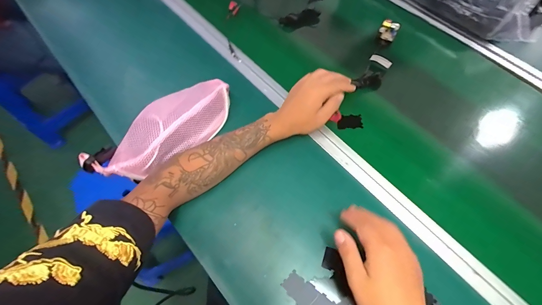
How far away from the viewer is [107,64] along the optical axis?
116.0cm

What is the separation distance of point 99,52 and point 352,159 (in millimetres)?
1092

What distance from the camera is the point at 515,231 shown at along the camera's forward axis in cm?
79.5

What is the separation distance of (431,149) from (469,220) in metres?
0.38

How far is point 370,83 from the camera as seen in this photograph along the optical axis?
0.60 metres

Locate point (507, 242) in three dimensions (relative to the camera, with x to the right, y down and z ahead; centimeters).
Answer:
(69.4, 26.3, 80.6)

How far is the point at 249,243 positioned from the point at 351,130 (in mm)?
410

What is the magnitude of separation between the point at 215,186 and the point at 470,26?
27.11 inches

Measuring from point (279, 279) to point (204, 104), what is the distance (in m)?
0.34

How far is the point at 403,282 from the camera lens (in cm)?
30.9

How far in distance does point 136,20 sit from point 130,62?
0.19 meters

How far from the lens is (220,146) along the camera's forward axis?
1.531 ft

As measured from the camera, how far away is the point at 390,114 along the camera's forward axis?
0.69 m

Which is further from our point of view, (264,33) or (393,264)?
(264,33)

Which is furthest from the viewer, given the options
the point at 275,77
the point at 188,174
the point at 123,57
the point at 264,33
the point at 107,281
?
the point at 123,57

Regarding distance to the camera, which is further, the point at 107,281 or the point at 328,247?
the point at 328,247

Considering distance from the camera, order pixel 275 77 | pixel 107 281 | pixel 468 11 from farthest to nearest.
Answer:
pixel 275 77
pixel 468 11
pixel 107 281

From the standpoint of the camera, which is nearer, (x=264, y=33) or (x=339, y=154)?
(x=339, y=154)

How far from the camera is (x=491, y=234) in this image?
32.95 inches

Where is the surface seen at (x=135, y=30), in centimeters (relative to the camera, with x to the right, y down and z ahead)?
(-57.7, -51.8, 116.7)

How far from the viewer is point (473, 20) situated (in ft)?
2.06

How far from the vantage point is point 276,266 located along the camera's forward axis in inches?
17.35

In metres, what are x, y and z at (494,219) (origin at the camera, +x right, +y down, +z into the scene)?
(0.680, 0.204, 0.836)
